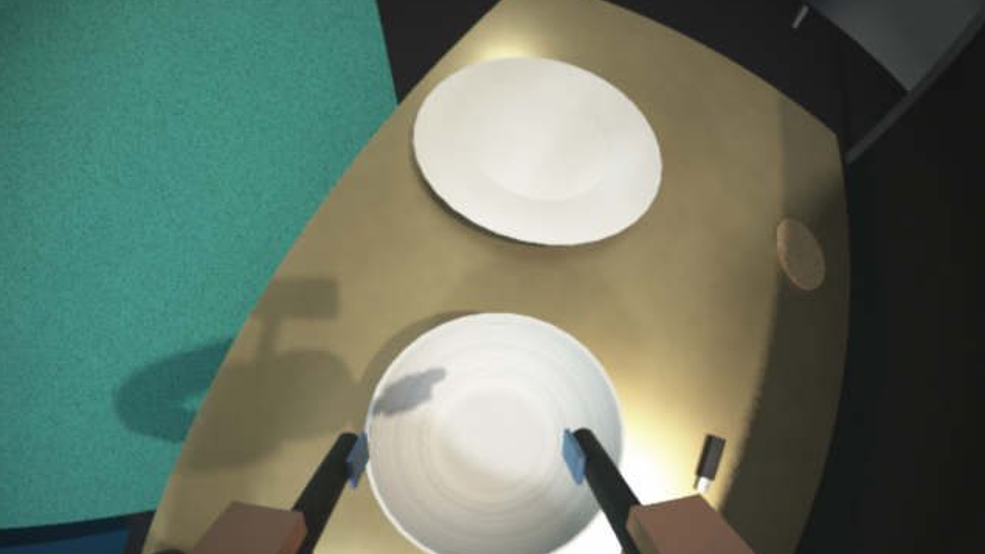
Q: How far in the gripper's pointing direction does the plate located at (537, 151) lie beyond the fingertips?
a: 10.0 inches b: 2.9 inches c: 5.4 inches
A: a
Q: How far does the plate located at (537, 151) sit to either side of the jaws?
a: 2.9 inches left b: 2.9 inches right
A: b
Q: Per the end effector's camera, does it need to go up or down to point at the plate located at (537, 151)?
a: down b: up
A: b
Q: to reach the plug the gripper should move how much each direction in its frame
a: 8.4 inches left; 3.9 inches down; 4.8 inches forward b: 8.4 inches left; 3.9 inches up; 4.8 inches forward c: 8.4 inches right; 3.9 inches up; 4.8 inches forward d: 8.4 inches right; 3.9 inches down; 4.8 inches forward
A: d
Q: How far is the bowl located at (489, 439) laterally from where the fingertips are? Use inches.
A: 0.8 inches right
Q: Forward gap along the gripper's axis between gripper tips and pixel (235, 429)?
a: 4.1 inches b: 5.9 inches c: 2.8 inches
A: b
